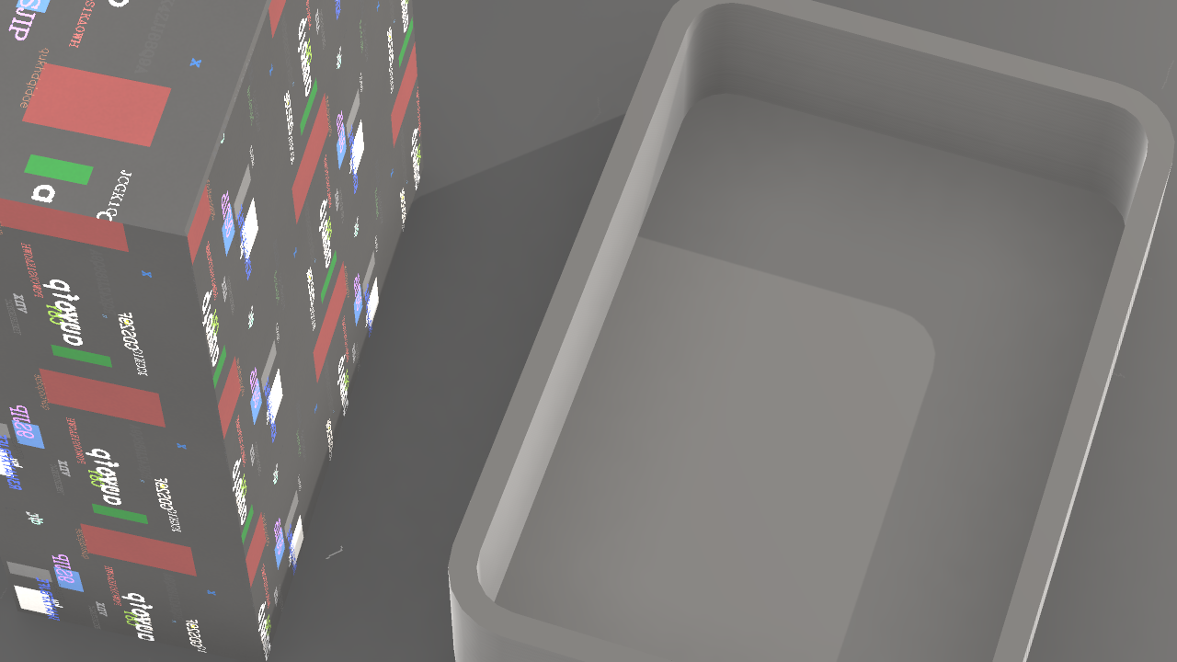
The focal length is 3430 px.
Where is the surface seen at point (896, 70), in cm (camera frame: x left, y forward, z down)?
(-8.5, 95.0, -7.2)

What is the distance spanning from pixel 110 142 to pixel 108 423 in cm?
9.3

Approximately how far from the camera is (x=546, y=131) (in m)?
0.982

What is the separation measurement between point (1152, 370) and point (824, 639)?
0.125 metres

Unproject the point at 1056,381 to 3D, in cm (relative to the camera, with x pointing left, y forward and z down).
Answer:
(-12.8, 93.6, 1.4)

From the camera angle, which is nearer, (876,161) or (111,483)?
(111,483)

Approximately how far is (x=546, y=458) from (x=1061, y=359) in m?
0.145

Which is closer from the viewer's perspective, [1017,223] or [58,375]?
[58,375]

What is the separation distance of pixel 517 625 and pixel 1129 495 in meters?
0.181

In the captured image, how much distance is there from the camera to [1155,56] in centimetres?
99.6

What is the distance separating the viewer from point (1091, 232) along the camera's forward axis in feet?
3.153

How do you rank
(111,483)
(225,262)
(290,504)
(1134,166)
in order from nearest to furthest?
(225,262)
(111,483)
(290,504)
(1134,166)

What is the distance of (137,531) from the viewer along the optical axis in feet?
2.767

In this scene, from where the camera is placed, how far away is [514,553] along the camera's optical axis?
0.908 m

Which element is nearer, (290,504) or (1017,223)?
(290,504)

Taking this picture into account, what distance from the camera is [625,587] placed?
0.903 metres

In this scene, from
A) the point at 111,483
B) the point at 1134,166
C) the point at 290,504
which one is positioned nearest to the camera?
the point at 111,483

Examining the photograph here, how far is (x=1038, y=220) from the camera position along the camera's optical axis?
0.963 m

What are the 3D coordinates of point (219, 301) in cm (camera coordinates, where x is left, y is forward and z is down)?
(8.2, 75.7, -0.7)

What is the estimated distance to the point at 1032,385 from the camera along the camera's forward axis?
0.935 m

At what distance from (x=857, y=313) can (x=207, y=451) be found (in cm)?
22.3

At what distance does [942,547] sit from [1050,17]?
18.1 centimetres

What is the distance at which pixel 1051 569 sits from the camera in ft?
2.865
